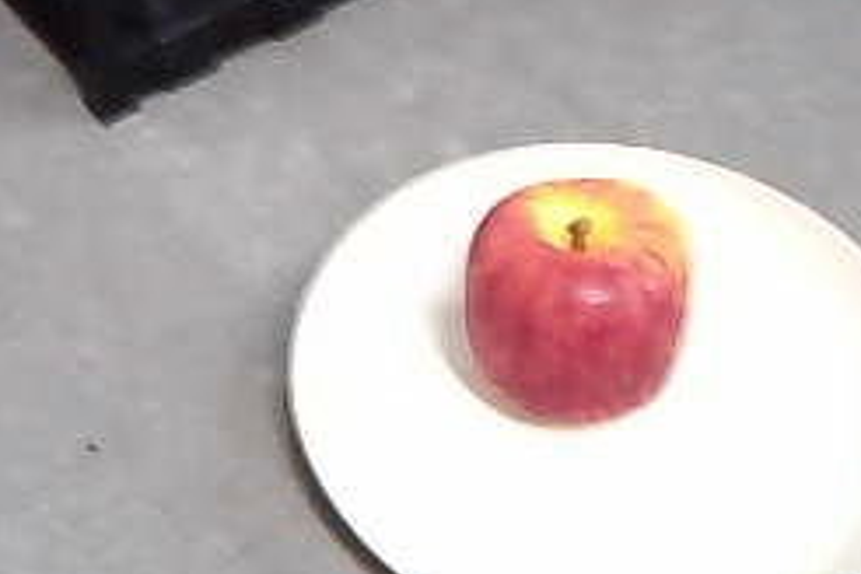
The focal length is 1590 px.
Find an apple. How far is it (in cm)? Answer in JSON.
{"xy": [575, 309], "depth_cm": 46.9}
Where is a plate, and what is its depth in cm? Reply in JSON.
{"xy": [698, 523], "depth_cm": 48.4}
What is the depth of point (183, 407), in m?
0.515
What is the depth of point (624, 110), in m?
0.595
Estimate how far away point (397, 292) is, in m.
0.527
